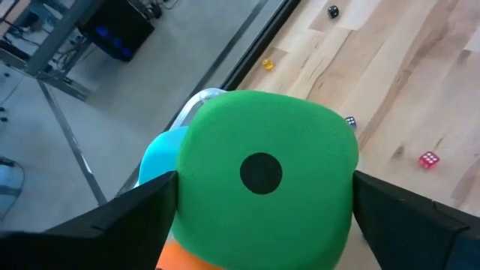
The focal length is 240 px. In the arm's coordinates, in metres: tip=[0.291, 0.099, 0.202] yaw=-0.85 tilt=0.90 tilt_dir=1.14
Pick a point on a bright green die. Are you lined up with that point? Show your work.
Bright green die: pixel (266, 172)
Going straight down, the gripper lands at: (264, 179)
Gap right in the picture ≈ 0.005 m
Gap up in the picture ≈ 0.000 m
Picture right, in the arm's axes = (cos(yaw), sin(yaw)) = (cos(-0.85), sin(-0.85)) = (0.660, -0.751)
Picture up, in the arm's axes = (-sin(yaw), cos(yaw)) = (0.751, 0.660)
Move = gap right · picture right + gap up · picture up = 0.005 · (0.660, -0.751) + 0.000 · (0.751, 0.660) = (0.003, -0.004) m
New position = tip + move = (0.291, 0.099) + (0.003, -0.004) = (0.294, 0.095) m
Length of the move = √(0.003² + (-0.004)²) = 0.005 m
Lined up (within 0.02 m)? 0.005 < 0.02, so yes
